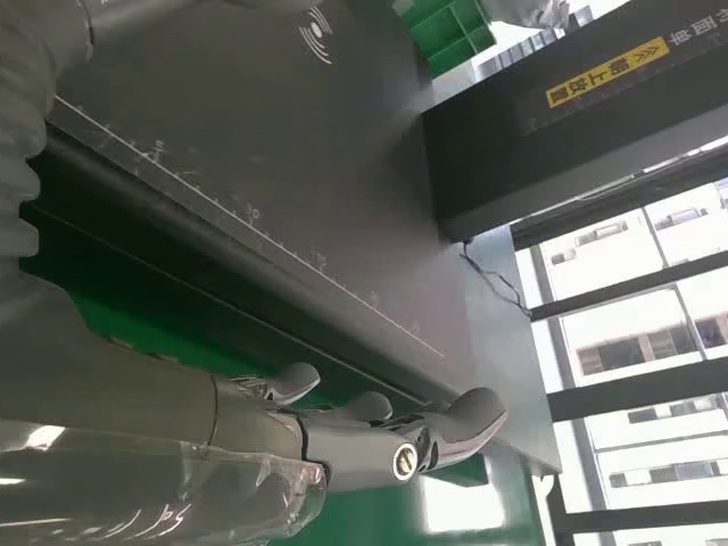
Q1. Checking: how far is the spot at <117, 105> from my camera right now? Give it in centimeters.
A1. Somewhere near 18.8 centimeters.

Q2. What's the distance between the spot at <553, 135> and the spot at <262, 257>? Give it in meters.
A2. Somewhere around 0.291 meters.

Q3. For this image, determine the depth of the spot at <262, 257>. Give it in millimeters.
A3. About 229 millimeters.

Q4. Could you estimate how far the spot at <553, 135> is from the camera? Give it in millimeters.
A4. 406 millimeters from the camera.

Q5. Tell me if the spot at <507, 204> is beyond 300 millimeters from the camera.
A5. Yes

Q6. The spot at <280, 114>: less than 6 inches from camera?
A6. No

